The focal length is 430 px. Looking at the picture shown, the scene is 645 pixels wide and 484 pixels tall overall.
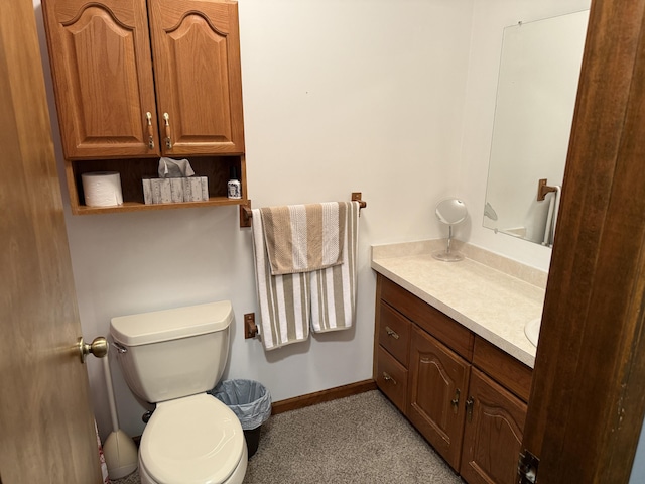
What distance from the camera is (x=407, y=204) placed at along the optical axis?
7.61 feet

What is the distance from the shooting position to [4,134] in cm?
63

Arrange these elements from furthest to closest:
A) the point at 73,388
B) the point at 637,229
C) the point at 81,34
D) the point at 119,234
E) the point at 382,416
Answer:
the point at 382,416
the point at 119,234
the point at 81,34
the point at 73,388
the point at 637,229

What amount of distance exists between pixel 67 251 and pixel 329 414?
1713 millimetres

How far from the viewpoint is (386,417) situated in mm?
2297

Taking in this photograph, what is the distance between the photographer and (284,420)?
7.47ft

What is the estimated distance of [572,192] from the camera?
56 cm

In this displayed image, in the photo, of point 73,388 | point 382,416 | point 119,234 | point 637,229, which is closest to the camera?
point 637,229

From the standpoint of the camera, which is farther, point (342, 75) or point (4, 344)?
point (342, 75)

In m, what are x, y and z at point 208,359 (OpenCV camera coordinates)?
(-0.50, 0.51, 1.86)

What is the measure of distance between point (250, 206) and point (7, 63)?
134 cm

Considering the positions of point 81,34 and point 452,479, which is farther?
point 452,479

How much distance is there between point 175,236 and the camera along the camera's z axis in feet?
6.26

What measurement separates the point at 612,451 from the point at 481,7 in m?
2.17

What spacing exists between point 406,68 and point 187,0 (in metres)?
1.08

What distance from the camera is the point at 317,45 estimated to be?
194cm

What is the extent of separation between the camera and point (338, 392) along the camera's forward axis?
2.44m

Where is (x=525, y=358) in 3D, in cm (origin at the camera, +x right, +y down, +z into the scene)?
(66, 38, 140)

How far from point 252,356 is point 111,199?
1044 millimetres

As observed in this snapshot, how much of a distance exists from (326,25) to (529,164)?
1.12 m

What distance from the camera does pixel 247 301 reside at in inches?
83.4

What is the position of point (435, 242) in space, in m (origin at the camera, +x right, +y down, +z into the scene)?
(0.65, 0.00, 2.45)

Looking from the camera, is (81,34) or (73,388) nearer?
(73,388)
